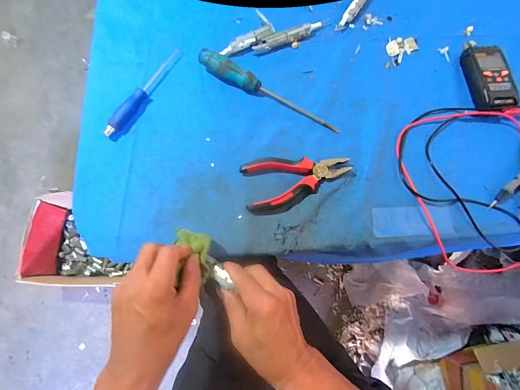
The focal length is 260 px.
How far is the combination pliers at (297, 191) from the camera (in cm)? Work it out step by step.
Edges: (241, 174), (349, 159)
True size parallel to the image plane ≈ 15.7 cm
Size in the image = √((349 − 241)² + (174 − 159)²) = 109 px
Depth = focal length × true size / size in the image = 260 × 15.7 / 109 = 37.4 cm
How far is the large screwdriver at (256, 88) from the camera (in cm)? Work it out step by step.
Edges: (205, 48), (334, 132)
True size parallel to the image plane ≈ 24.2 cm
Size in the image = √((334 − 205)² + (132 − 48)²) = 154 px
Depth = focal length × true size / size in the image = 260 × 24.2 / 154 = 40.9 cm
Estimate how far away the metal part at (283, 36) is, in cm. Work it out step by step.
Edges: (252, 46), (322, 26)
True size parallel to the image plane ≈ 12.8 cm
Size in the image = √((322 − 252)² + (46 − 26)²) = 73 px
Depth = focal length × true size / size in the image = 260 × 12.8 / 73 = 45.6 cm
